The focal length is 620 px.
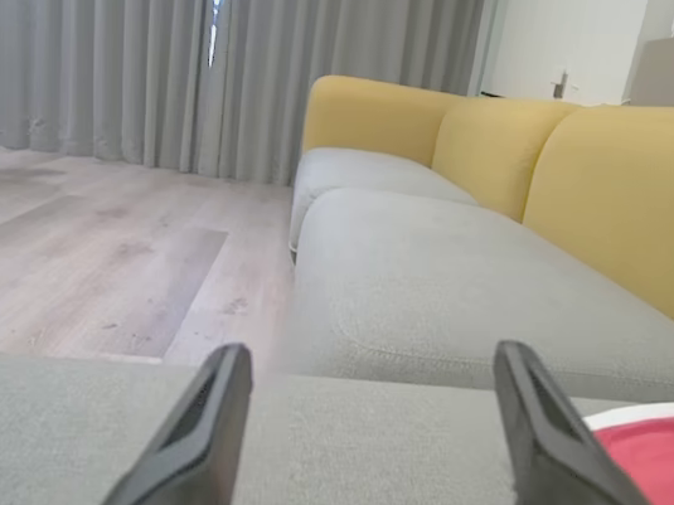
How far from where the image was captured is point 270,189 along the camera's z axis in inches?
140.50

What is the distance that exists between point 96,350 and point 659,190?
114.7 cm

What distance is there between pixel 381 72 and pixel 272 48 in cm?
62.7

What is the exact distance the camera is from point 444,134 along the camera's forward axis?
9.015 feet

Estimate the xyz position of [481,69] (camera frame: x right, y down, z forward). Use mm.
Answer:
(800, -1001, 3454)

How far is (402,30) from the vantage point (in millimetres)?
3626

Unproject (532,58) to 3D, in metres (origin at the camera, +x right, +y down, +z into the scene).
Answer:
(0.849, -0.839, 2.710)

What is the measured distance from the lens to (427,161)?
287.4 centimetres

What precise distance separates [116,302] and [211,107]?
2.298 metres

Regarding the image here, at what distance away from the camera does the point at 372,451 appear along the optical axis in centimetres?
36.6

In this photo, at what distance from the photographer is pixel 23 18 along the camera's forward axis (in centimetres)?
351.7

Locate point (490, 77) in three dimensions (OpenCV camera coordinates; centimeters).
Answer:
(80.9, -91.5, 328.7)

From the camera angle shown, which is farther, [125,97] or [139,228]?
[125,97]

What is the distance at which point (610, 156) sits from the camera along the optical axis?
130.9 centimetres

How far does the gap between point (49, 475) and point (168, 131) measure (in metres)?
3.560

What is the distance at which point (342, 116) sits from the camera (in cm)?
288.4

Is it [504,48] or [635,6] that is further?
[504,48]

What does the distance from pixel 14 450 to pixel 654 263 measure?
1034mm

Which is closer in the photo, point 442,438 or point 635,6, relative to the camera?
point 442,438

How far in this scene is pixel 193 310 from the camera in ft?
5.251

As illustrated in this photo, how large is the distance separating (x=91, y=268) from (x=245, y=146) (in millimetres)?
2034

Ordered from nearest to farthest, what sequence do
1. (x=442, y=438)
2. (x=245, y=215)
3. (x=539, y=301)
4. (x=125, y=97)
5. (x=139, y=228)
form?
(x=442, y=438) < (x=539, y=301) < (x=139, y=228) < (x=245, y=215) < (x=125, y=97)

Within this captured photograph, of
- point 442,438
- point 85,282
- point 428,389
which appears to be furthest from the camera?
point 85,282
